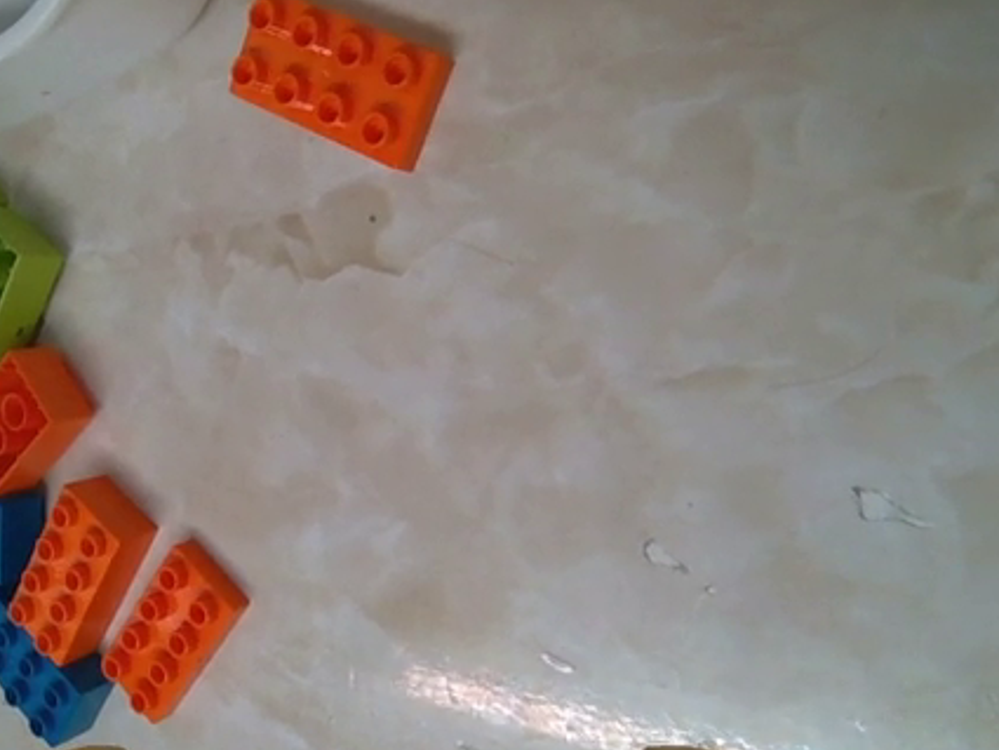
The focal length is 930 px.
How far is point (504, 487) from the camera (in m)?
0.258
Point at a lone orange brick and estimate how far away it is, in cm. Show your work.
Location: (337, 78)
Edge pixels: (315, 132), (358, 20)
Span in the image = √((358 - 315)² + (132 - 20)²) = 120 px
True span ≈ 3.2 cm
Distance = focal length × true span / span in the image = 930 × 3.2 / 120 = 24.8 cm
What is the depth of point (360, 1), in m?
0.258
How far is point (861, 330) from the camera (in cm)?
20.7
